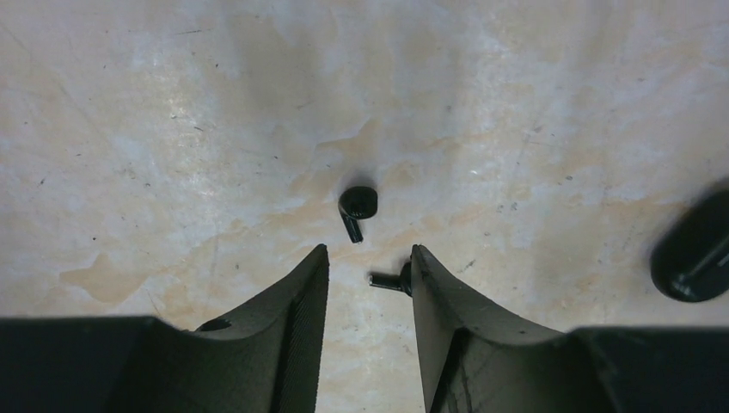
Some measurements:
Right now, the likely slippery earbud located at (x=358, y=200) is 3 cm from the gripper tips.
